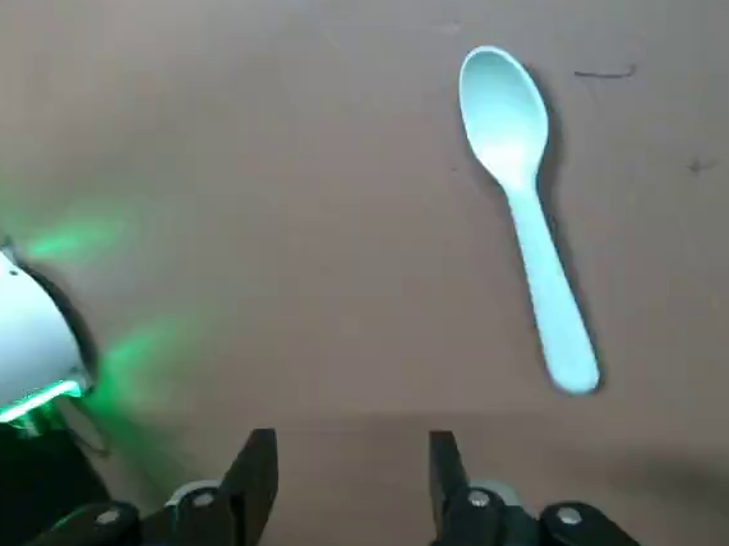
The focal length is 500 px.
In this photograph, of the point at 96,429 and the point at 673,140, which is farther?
the point at 96,429

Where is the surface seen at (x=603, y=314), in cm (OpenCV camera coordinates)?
(10.6, 1.8, 21.4)

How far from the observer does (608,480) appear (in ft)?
0.81

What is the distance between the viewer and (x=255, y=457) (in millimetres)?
129

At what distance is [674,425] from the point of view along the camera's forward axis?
0.705 ft

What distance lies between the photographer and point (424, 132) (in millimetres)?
227

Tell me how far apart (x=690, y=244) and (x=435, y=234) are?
0.357 feet

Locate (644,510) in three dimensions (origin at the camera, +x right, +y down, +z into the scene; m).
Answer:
(0.141, 0.120, 0.241)

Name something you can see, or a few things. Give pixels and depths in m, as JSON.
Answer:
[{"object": "spoon", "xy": [530, 216], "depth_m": 0.210}]

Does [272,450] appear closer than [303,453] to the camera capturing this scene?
Yes

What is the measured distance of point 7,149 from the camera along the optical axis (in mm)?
467

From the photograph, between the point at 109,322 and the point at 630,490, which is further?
the point at 109,322

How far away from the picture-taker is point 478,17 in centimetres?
19.5

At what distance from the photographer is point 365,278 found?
28.4cm

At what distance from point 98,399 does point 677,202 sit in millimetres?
633

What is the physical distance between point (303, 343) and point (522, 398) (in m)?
0.15

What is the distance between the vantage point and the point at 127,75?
32.9 cm

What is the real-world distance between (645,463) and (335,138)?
0.729ft
